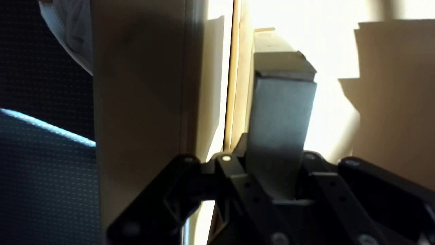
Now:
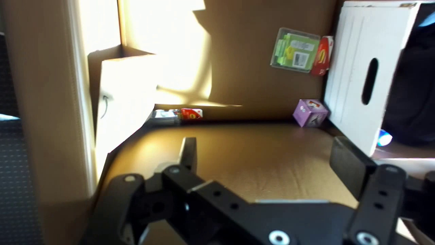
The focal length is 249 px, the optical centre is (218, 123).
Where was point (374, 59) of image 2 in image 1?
out of view
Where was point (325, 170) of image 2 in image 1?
out of view
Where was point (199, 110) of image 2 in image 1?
hidden
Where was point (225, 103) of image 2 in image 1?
hidden
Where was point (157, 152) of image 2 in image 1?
out of view
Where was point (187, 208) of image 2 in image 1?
on the gripper
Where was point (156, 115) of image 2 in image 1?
hidden
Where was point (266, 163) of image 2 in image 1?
out of view
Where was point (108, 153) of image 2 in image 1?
out of view
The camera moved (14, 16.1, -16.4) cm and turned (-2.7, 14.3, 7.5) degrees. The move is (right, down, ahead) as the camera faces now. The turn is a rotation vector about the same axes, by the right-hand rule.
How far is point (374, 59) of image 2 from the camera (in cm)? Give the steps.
Match in image 1: out of view, so can't triangulate
Depth ≈ 52.7 cm
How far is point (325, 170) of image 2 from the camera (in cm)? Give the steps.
Match in image 1: out of view, so can't triangulate
Depth ≈ 53.3 cm
